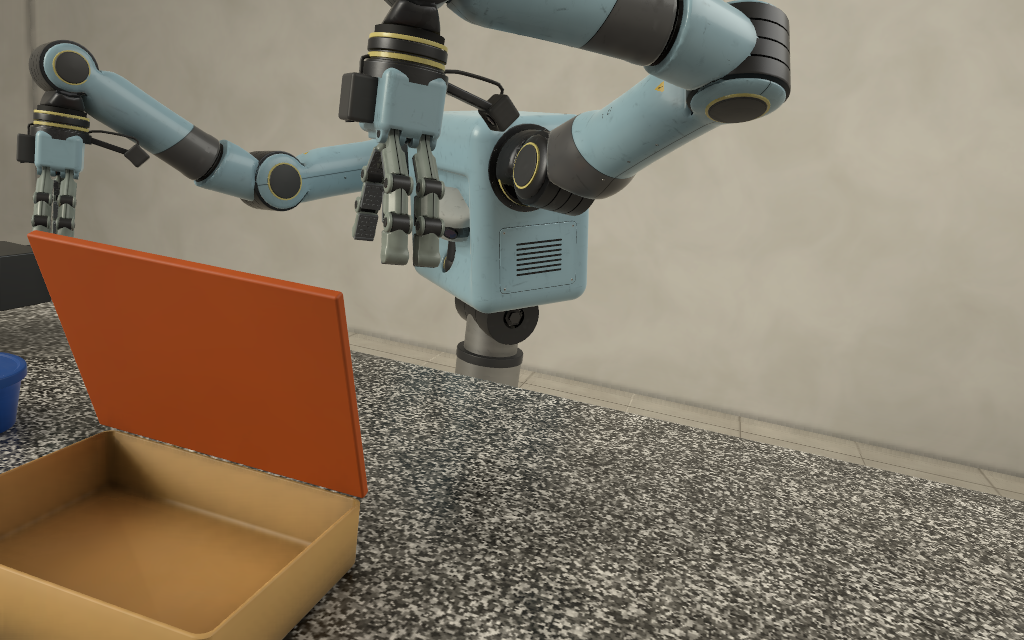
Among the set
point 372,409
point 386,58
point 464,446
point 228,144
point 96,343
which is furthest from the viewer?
point 228,144

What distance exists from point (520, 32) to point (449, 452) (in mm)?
392

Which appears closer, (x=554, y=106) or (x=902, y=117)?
(x=902, y=117)

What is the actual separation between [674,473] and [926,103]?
281.8cm

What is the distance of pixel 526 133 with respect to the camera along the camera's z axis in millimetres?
1017

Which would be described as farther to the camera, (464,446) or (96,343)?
(464,446)

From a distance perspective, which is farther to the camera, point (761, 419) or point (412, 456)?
point (761, 419)

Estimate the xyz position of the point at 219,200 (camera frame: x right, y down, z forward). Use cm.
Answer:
(-160.9, -65.7, 394.4)

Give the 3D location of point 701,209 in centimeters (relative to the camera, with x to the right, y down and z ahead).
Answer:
(84.9, -49.5, 321.3)

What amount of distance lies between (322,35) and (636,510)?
350.3cm

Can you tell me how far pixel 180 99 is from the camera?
12.762ft

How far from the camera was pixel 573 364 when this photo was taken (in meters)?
3.532

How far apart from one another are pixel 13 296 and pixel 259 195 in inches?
14.99

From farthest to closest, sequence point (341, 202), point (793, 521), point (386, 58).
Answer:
point (341, 202) > point (793, 521) > point (386, 58)

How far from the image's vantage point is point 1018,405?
9.832 ft

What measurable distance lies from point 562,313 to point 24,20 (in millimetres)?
3469

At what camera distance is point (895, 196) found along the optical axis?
2.978 meters

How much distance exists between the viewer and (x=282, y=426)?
0.477 meters

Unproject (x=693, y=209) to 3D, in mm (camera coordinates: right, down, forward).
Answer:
(816, -497, 3223)

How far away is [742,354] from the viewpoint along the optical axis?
328.5cm

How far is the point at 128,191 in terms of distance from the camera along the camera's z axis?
411.1 cm

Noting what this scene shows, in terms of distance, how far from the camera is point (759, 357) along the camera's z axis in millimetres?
3266

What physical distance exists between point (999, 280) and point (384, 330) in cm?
281.6
